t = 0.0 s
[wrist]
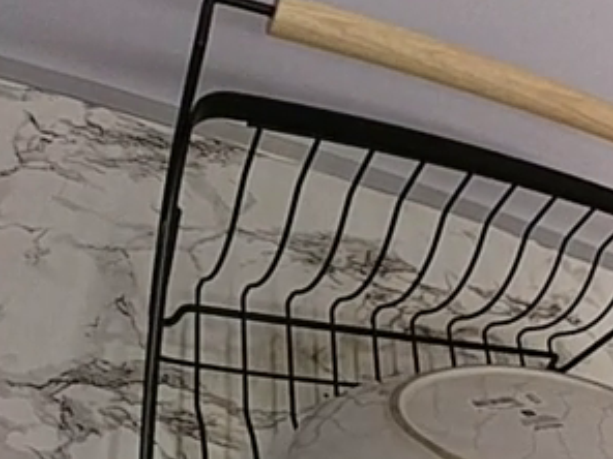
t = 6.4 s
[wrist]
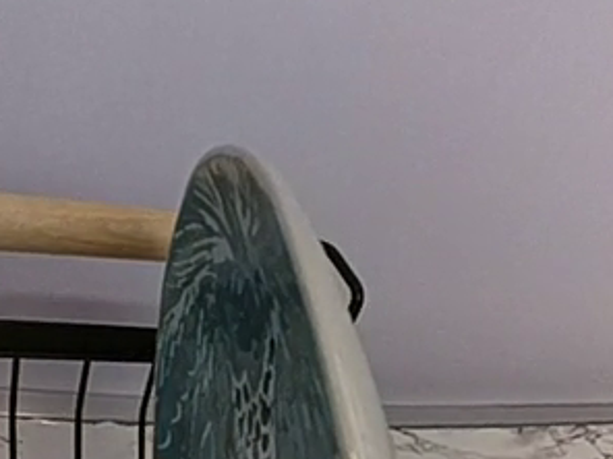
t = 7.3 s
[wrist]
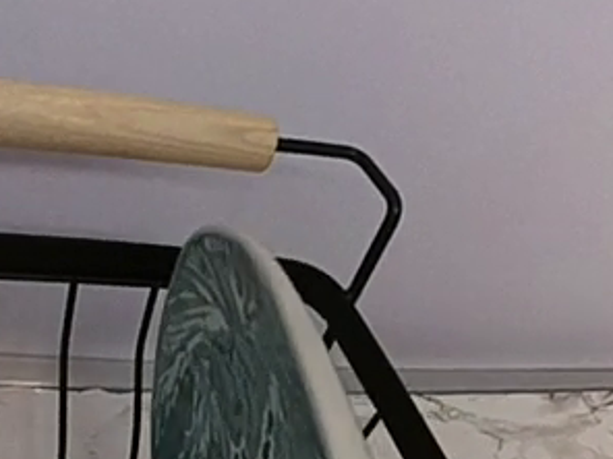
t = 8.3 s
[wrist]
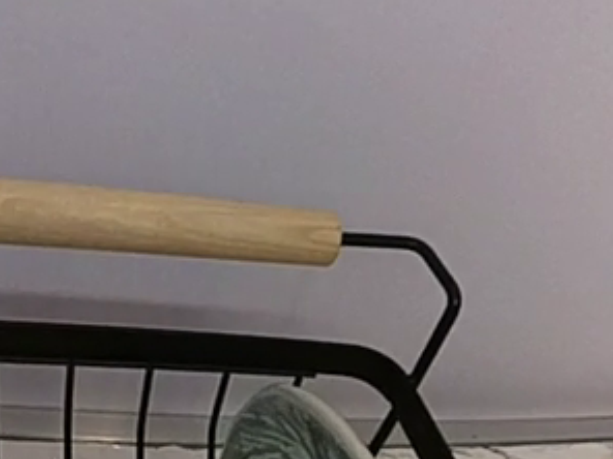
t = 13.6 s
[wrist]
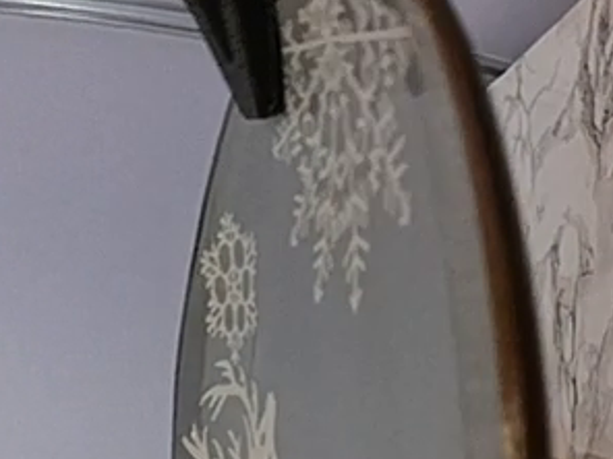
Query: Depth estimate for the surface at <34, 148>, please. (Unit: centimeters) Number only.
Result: 62.1
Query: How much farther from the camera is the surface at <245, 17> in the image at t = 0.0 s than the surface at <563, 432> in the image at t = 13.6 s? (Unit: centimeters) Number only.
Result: 8.6
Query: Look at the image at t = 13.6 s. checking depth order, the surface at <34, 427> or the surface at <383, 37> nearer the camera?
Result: surface at <383, 37>
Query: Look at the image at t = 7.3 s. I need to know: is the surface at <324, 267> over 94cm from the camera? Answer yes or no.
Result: No.
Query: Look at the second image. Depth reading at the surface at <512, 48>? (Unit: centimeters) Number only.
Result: 37.5
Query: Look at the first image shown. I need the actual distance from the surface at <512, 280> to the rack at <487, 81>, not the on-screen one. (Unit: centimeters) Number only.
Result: 25.0
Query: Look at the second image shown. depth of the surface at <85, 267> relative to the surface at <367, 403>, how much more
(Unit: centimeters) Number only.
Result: 29.3
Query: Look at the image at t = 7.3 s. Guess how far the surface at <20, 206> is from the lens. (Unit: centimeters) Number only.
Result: 31.6
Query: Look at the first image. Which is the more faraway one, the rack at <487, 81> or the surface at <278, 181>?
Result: surface at <278, 181>
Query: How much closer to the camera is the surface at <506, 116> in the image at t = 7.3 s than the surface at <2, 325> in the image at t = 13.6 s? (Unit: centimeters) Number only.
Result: 21.9
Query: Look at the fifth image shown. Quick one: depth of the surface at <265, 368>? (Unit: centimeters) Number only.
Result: 15.6
